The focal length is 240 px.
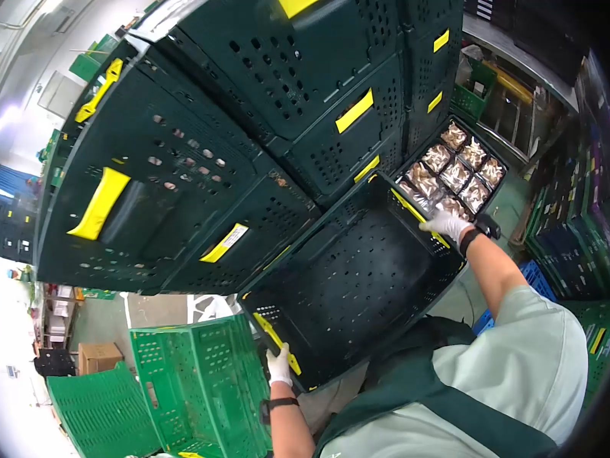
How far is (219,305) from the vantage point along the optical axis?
1.52 m

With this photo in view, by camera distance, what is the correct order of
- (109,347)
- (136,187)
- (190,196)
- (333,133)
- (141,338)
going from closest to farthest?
(136,187)
(190,196)
(333,133)
(141,338)
(109,347)

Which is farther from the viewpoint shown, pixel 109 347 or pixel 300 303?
pixel 109 347

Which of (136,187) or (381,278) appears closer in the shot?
(136,187)

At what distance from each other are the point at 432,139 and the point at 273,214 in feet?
2.83

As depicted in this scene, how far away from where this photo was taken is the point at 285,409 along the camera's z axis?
16.23 inches

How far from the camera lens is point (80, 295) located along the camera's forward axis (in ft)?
7.60

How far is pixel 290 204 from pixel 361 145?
0.837ft

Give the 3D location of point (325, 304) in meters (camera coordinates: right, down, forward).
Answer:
(0.086, 0.302, 0.910)

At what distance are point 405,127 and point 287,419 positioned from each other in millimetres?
893

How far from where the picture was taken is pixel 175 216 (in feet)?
1.08

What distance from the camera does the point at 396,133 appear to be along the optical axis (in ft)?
2.21

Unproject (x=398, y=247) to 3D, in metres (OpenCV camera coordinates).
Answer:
(0.367, 0.073, 0.869)

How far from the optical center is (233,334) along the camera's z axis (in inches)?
28.37

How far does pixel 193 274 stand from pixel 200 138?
33.4 cm

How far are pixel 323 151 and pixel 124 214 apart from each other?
398 mm

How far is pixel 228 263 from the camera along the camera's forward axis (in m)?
0.54

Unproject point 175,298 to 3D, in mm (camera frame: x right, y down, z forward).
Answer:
(-1078, 603, 1703)

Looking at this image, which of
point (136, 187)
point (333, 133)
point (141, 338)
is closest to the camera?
point (136, 187)

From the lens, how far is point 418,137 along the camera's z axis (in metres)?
0.81

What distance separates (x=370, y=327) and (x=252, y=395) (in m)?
0.52

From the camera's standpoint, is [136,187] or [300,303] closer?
[136,187]

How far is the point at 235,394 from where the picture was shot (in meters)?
0.61
